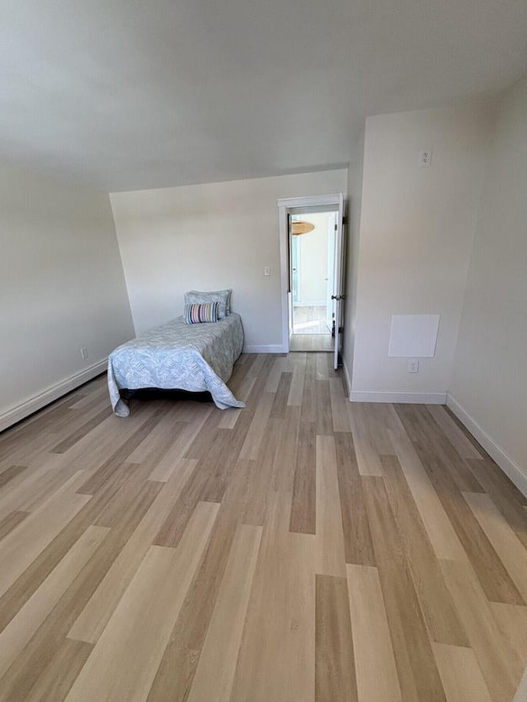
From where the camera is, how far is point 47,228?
3.08 metres

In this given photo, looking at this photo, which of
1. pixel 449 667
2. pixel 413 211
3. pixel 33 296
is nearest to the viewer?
pixel 449 667

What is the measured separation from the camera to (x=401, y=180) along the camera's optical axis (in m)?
2.22

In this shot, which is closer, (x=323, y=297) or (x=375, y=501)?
(x=375, y=501)

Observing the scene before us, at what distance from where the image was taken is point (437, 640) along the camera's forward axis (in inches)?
39.8

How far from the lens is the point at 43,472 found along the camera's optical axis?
1.96 metres

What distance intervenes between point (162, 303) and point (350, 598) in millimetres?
4197

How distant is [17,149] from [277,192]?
263 cm

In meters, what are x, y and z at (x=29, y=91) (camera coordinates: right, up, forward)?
(-1.36, 1.50, 1.68)

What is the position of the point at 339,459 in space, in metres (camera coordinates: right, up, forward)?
(0.53, -0.77, 1.97)

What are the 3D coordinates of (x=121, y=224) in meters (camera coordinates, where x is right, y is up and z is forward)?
(-2.07, 1.81, 4.14)

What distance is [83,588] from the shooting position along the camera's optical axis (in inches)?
47.5

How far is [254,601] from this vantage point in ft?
3.75

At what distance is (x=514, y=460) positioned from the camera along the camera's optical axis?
1744 millimetres

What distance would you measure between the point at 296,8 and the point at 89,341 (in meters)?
3.63

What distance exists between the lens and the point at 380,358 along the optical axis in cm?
262

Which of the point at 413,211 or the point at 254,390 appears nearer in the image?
the point at 413,211

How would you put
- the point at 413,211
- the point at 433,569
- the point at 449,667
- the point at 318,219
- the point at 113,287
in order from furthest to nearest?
the point at 318,219 > the point at 113,287 > the point at 413,211 > the point at 433,569 > the point at 449,667

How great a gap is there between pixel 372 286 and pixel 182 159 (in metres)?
2.27

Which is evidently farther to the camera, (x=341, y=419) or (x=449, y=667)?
(x=341, y=419)

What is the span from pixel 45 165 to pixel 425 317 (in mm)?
3889

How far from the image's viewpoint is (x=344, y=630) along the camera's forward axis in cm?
104

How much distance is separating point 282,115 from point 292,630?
2.99 m
